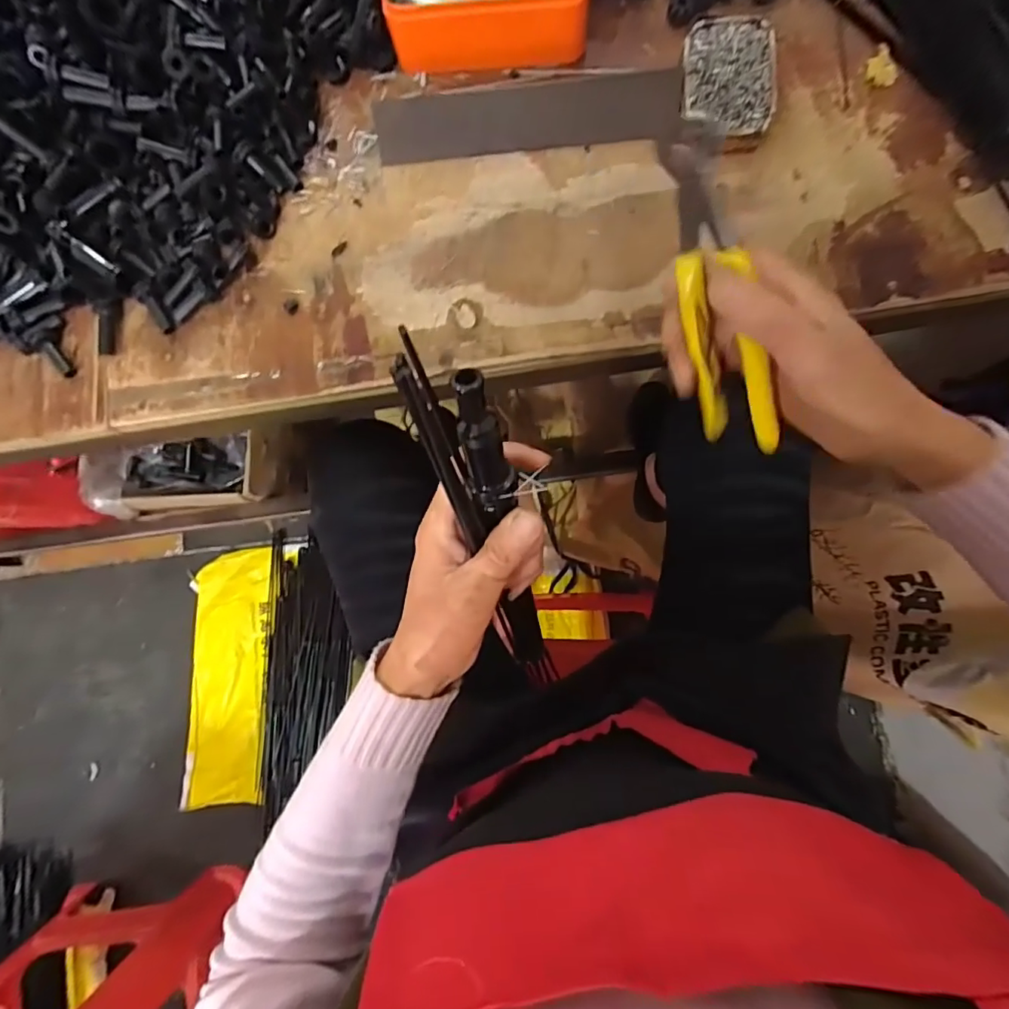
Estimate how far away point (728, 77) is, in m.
0.356
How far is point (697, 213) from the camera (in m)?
0.260
